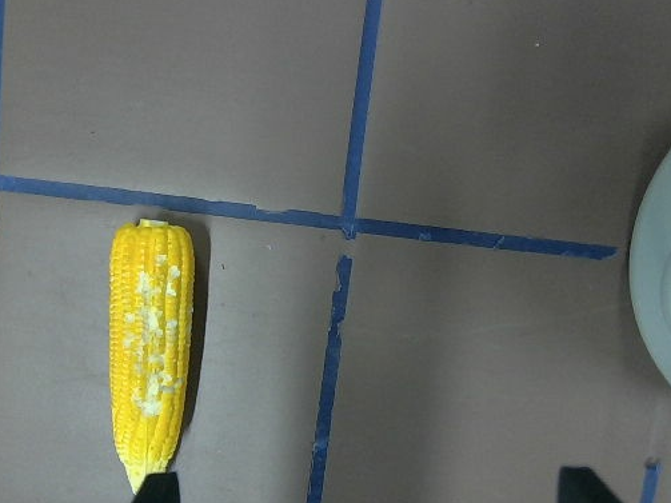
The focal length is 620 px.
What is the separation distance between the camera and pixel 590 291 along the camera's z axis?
431mm

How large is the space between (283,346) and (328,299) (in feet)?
0.15

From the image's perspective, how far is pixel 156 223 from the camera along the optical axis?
1.243 ft

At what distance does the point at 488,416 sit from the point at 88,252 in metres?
0.30

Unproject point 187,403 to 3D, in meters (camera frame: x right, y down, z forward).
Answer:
(-0.102, 0.105, 0.423)

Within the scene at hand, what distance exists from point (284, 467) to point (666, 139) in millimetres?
344

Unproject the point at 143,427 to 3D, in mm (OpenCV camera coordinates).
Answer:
(-119, 109, 378)

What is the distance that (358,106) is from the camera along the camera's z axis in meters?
0.41

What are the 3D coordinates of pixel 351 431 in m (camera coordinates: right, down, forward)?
(0.011, 0.126, 0.432)

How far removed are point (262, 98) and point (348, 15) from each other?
3.03 inches

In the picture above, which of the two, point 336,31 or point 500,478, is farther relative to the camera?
point 500,478

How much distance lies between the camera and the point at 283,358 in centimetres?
42.4

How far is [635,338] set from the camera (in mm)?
437

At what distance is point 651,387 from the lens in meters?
0.44

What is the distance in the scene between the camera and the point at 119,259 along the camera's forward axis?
0.37 m

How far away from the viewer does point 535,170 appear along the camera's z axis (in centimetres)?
42.0

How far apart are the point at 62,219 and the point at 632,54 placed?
1.288ft

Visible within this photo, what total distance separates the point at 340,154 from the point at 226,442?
0.21m

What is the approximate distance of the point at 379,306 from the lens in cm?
42.4

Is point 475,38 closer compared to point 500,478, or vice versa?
point 475,38
